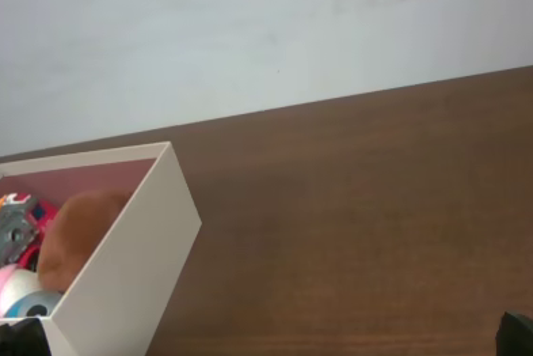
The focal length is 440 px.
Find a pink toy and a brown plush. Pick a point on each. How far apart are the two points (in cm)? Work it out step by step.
Pink toy: at (0, 286), depth ≈ 33.1 cm
Brown plush: at (88, 214), depth ≈ 33.0 cm
Offset across the image ≈ 8.7 cm
Depth offset = 33.1 - 33.0 = 0.1 cm
Straight-line distance = √(offset across the image² + depth offset²) = √(8.7² + 0.1²) = 8.7 cm
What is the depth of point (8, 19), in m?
0.60
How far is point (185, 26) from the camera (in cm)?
58.3
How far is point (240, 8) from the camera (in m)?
0.56
